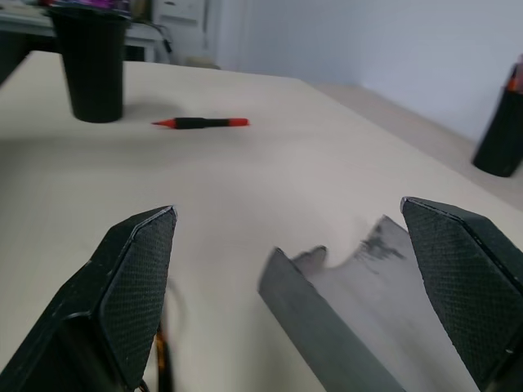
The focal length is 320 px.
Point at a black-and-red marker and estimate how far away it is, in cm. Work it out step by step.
Location: (182, 122)
Edge pixels: (153, 123), (248, 123)
Span in the image = 248 - 153 = 95 px
Actual span ~ 13.2 cm
Distance from the camera = focal length * actual span / span in the image = 320 * 13.2 / 95 = 44.5 cm
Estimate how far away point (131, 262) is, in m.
0.068
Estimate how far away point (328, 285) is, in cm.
21.9
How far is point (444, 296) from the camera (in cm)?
7.8
